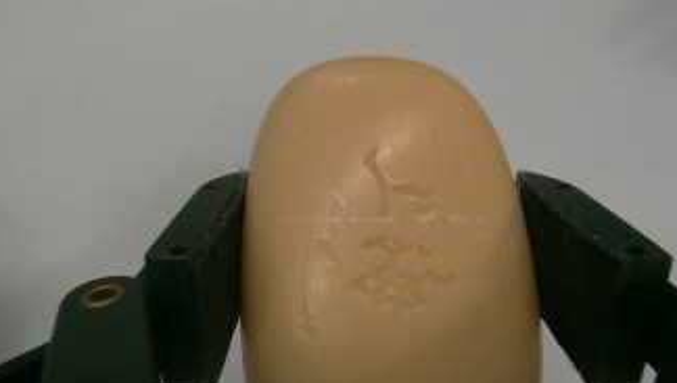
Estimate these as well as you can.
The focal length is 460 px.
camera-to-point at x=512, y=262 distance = 82 millimeters
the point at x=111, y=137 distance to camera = 229 millimeters
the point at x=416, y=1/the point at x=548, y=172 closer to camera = the point at x=548, y=172
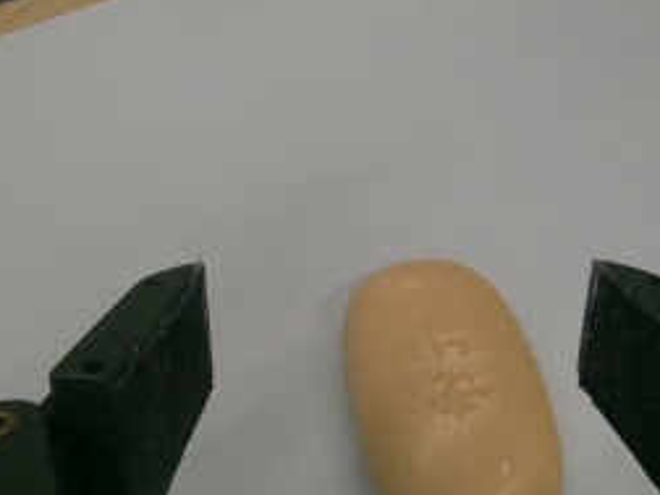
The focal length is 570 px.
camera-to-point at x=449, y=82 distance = 279 millimeters
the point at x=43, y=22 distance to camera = 361 millimeters
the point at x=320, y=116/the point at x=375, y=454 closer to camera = the point at x=375, y=454
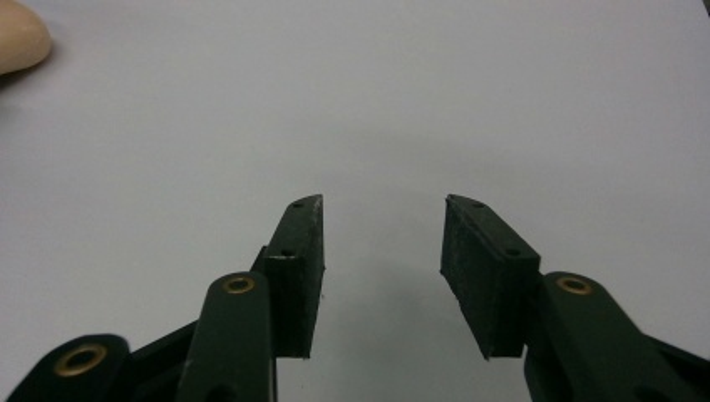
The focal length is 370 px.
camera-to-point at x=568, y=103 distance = 179 millimeters
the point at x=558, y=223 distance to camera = 140 millimeters
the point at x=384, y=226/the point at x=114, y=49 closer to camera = the point at x=384, y=226
